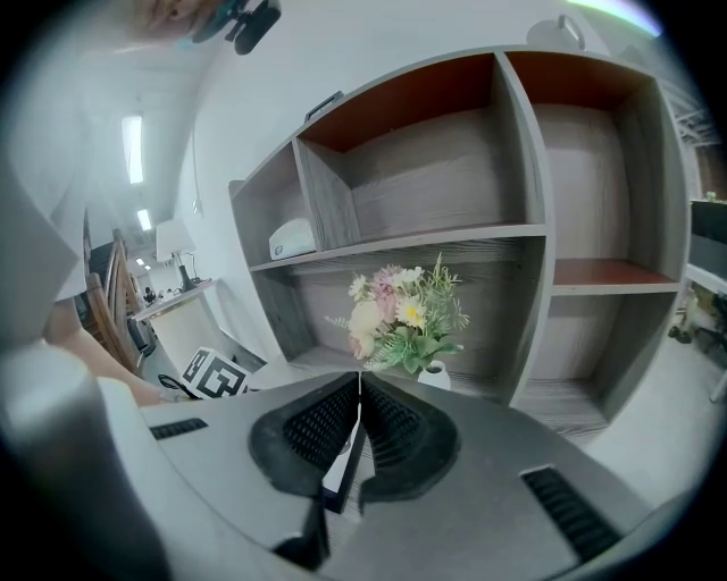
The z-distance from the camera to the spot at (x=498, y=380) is 29.7 centimetres.
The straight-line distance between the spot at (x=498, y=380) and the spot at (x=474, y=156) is 44.9 centimetres.
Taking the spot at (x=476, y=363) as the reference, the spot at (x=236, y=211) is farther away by 7.1 centimetres.
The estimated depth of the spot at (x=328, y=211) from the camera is 29.0 centimetres.
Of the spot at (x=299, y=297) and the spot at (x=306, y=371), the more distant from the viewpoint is the spot at (x=299, y=297).
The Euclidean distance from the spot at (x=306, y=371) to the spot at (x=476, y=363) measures 47.3 centimetres.
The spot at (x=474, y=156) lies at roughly 21.1 centimetres from the camera.
